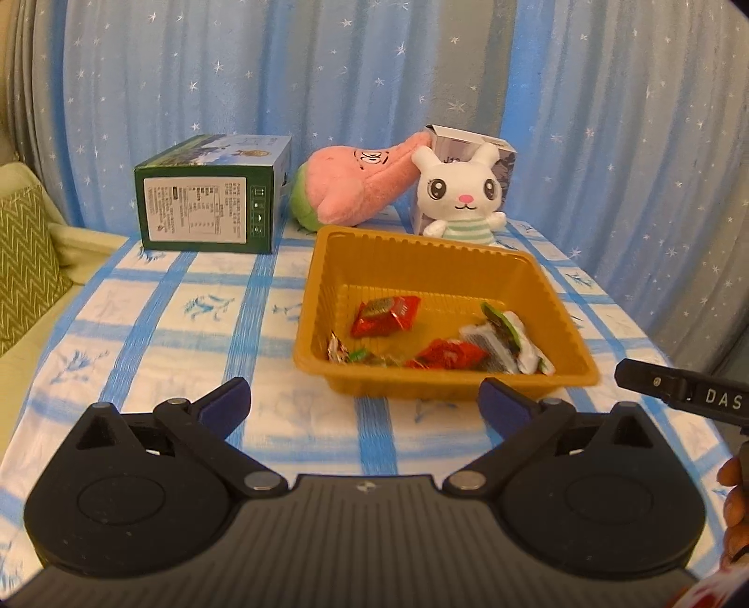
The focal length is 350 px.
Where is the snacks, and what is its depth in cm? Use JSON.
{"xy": [389, 316], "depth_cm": 34.1}
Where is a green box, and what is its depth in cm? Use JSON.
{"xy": [211, 194], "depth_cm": 41.3}
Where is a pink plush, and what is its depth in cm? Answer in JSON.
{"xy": [356, 180], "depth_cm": 49.7}
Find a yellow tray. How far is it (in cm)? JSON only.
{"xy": [422, 253], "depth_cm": 40.6}
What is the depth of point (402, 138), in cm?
71.2
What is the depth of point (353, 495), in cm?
5.6
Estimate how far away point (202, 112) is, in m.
0.687
